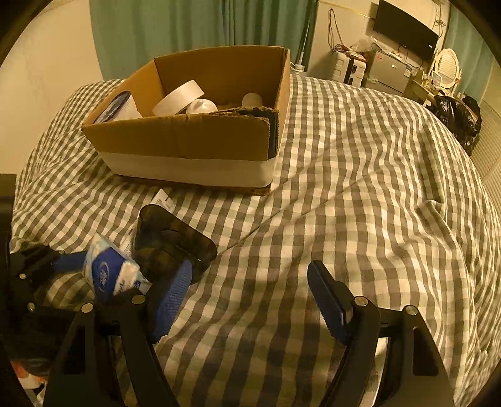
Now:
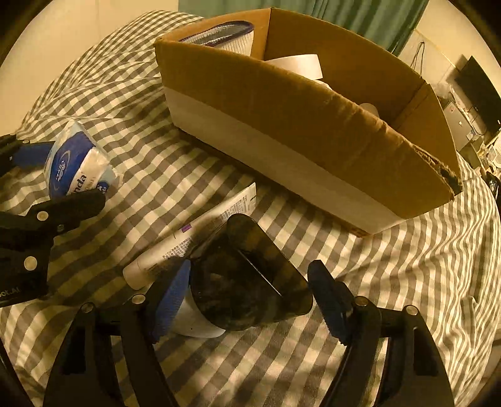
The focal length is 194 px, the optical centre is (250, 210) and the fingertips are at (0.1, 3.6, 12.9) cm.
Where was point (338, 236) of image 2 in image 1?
[241, 201]
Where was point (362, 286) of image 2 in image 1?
[270, 229]
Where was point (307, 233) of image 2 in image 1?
[215, 207]
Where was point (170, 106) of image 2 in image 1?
[106, 162]
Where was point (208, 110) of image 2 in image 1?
[127, 156]
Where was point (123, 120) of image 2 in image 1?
[83, 182]
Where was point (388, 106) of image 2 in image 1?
[269, 88]
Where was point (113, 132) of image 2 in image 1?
[79, 192]
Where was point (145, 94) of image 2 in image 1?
[92, 159]
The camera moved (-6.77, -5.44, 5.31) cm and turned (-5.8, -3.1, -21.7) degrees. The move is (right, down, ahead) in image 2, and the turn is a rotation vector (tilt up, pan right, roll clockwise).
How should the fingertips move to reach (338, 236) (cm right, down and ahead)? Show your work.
Match in image 1: (241, 201)
Lens distortion: too large to triangulate
Depth ≈ 15.6 cm
Right of the camera ≈ 7.8 cm
Down from the camera ≈ 2.3 cm
Offset = (right, down, depth) − fingertips = (7.8, 2.3, 15.6) − (0.1, 3.6, 12.9) = (7.7, -1.3, 2.7) cm
Is that point where the fingertips would close? no
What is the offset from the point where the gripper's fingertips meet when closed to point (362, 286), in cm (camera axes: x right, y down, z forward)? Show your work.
Match in image 1: (270, 229)
Lens distortion: too large to triangulate
Depth ≈ 13.1 cm
Right of the camera ≈ 9.2 cm
Down from the camera ≈ 6.3 cm
Offset = (right, down, depth) − fingertips = (9.2, 6.3, 13.1) − (0.1, 3.6, 12.9) = (9.1, 2.7, 0.2) cm
Is that point where the fingertips would close? no
